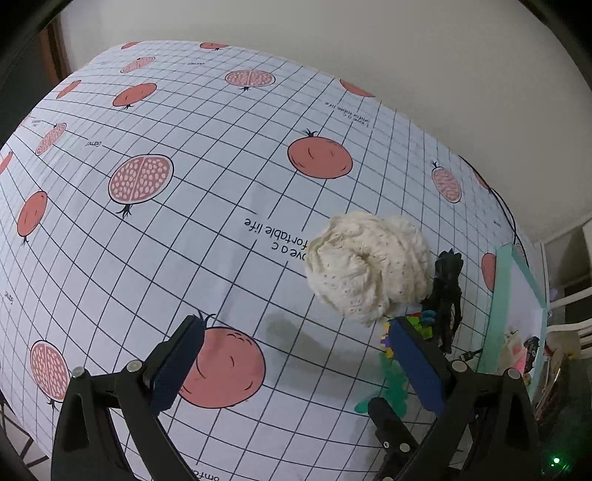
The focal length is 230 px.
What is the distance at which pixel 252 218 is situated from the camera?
0.180 meters

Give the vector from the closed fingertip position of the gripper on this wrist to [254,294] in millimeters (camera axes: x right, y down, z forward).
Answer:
(-29, -6, 31)

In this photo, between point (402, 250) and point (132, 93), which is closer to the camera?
point (402, 250)

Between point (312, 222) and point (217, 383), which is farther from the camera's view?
point (312, 222)

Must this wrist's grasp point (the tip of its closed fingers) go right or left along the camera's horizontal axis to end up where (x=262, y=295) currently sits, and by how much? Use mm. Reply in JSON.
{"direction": "left", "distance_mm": 24}

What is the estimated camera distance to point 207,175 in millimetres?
184

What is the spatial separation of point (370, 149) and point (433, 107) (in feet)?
0.717

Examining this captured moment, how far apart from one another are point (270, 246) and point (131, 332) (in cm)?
12.9

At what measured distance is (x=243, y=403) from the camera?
0.440 ft

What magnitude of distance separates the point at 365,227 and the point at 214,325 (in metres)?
0.134

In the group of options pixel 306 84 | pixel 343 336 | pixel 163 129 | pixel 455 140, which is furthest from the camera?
pixel 455 140

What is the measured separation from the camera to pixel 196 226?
16.8cm

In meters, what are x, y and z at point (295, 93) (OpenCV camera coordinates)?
(0.001, -0.220, 0.253)

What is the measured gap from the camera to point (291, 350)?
0.507 feet

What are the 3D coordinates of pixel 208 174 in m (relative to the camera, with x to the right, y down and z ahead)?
(-0.077, -0.072, 0.185)

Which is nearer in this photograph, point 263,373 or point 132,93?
point 263,373

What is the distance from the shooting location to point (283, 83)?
0.257 meters

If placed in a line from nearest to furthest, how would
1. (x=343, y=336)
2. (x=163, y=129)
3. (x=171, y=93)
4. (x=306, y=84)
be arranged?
(x=343, y=336), (x=163, y=129), (x=171, y=93), (x=306, y=84)

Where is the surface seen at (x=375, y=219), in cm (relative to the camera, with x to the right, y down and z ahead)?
(6.3, -2.7, 16.9)

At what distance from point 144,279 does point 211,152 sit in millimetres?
131

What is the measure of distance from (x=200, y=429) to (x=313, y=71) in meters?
0.475

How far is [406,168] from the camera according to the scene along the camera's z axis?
9.78 inches

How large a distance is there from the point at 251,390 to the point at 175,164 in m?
0.203

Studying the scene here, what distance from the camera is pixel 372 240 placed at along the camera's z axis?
16.3 centimetres

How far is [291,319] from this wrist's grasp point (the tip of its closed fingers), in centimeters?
3.4

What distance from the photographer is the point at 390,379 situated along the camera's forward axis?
0.529 feet

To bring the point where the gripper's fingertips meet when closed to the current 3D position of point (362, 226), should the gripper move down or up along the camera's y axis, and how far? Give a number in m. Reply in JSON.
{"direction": "up", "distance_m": 0.057}
